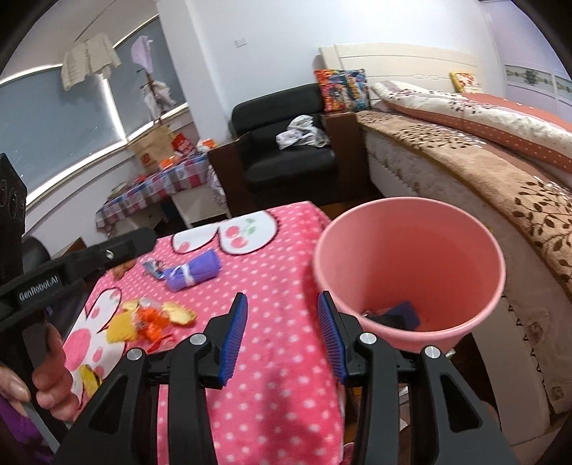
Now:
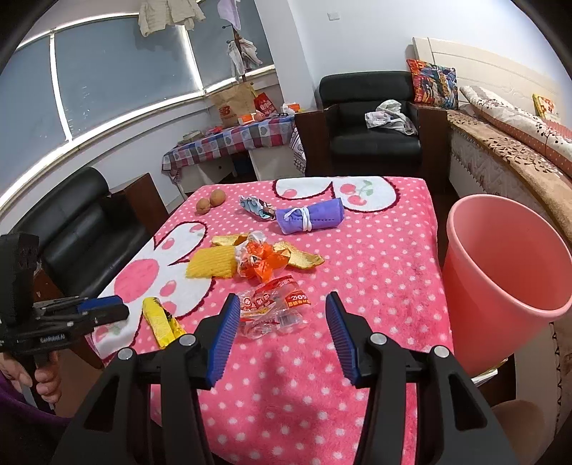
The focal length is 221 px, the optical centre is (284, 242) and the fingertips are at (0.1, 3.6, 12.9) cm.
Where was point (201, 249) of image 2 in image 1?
[116, 315]
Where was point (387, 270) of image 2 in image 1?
[255, 314]
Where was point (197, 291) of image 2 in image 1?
[116, 354]
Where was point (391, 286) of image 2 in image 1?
[258, 330]
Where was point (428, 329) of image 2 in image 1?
[287, 373]
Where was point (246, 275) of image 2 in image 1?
[144, 336]
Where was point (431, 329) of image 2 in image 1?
[290, 372]
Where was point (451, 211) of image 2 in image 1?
[322, 235]
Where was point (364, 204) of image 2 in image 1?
[245, 245]
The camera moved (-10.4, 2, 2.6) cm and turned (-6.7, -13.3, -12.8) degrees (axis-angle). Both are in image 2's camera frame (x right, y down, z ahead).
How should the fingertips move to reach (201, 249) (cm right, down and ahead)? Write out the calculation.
In image 1: (116, 315)
Lens distortion: too large to triangulate
Depth ~ 32.8 cm
Right of the camera ~ -12.9 cm
Down from the camera ~ 1.0 cm
Offset = (right, down, depth) - fingertips = (-12.9, 1.0, 32.8) - (0.1, 3.6, 12.9) = (-13.0, -2.6, 19.9) cm
Between the fingers? no
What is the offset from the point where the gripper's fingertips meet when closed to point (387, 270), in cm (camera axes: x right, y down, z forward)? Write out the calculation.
In image 1: (255, 314)
Lens distortion: too large to triangulate
Depth ~ 22.4 cm
Right of the camera ~ 11.4 cm
Down from the camera ~ 3.1 cm
Offset = (right, down, depth) - fingertips = (11.4, 3.1, 22.4) - (0.1, 3.6, 12.9) = (11.3, -0.5, 9.5) cm
Between the fingers? no
